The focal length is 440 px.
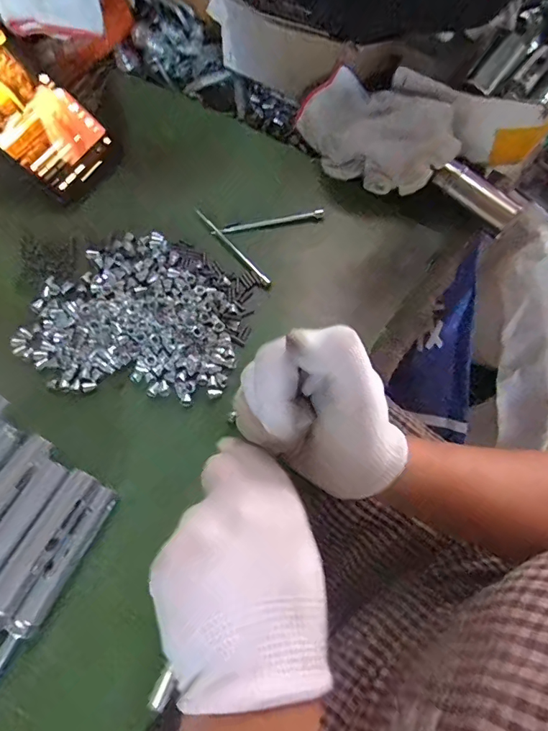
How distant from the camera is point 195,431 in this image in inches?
11.99

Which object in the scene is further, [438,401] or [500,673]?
[438,401]

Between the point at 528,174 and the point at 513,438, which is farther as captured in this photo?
the point at 528,174

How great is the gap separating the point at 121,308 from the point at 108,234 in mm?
67

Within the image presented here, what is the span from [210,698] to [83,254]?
30.0 centimetres

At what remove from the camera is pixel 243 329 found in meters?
0.33

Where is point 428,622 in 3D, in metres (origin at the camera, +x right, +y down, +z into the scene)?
(0.116, 0.193, 0.333)

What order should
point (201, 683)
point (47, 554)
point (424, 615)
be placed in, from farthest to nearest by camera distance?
point (424, 615)
point (47, 554)
point (201, 683)

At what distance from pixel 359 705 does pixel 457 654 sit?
123 mm

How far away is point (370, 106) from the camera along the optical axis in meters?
0.33

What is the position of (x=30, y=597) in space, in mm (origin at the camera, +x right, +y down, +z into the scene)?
(-137, 130, 249)

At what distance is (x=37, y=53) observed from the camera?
1.160 feet

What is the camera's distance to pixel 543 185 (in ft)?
2.64

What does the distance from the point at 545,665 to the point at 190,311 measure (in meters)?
0.27

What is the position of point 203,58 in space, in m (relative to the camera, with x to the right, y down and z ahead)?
(-0.064, -0.282, 0.408)

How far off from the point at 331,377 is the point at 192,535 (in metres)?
0.10

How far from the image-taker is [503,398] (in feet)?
1.88

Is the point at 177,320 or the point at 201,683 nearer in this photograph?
the point at 201,683

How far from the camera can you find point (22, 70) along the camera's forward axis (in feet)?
1.10

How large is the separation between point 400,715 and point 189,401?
223 millimetres

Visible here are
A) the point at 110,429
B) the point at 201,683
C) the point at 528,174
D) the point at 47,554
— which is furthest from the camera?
the point at 528,174

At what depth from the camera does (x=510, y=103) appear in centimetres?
32.6

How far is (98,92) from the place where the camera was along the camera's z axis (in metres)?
0.39
